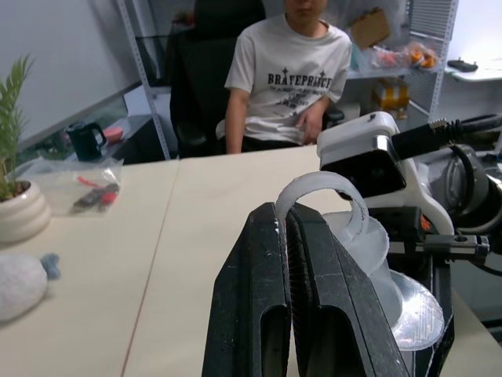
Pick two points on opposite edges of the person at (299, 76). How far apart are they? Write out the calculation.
Real size ≈ 45.6 cm
Opposite edges: (227, 76), (347, 76)
Size in the image = 347 - 227 = 120 px
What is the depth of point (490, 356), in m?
0.292
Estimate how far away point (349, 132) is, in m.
0.167
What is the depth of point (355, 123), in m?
0.186
